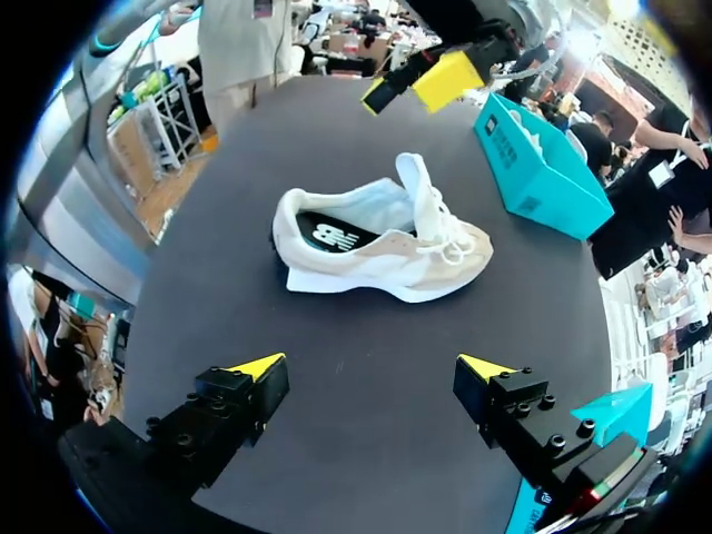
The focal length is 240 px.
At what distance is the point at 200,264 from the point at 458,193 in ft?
1.524

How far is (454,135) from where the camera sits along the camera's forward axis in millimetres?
521

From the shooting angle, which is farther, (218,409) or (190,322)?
(190,322)

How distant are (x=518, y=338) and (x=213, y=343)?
1.436 feet

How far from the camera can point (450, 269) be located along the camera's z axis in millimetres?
269

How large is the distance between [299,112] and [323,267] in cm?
48.7

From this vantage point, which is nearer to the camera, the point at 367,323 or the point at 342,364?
the point at 342,364

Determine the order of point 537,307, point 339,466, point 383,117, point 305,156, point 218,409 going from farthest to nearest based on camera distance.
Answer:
point 383,117 > point 305,156 > point 537,307 > point 339,466 > point 218,409

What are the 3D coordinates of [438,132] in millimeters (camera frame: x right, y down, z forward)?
(172, -364, 509)

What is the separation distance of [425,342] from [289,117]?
574 millimetres

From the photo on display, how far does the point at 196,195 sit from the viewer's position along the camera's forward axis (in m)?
0.329

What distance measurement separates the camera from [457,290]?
322 millimetres

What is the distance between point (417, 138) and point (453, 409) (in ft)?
1.779

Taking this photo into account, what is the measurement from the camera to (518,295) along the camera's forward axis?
33.6cm

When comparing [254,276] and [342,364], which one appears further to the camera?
[254,276]

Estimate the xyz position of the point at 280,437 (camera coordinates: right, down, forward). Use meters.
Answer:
(-0.107, 0.192, 0.210)

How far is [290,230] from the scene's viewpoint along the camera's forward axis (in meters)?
0.212

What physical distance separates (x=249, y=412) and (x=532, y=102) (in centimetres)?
513.6

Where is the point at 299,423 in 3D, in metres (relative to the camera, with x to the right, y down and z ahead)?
(-0.084, 0.173, 0.222)

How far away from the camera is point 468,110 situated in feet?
2.108

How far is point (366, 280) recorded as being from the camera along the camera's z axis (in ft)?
0.888

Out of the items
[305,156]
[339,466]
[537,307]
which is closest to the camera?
[339,466]

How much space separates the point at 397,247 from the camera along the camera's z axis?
225 millimetres
